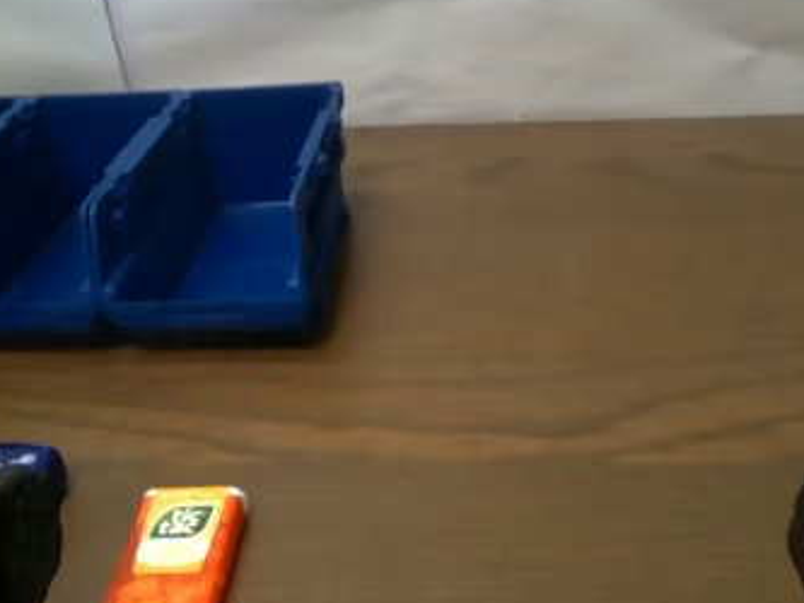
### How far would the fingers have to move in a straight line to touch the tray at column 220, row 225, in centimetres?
39.6

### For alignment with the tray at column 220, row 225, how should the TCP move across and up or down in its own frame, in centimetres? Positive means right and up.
-13.3, -14.7

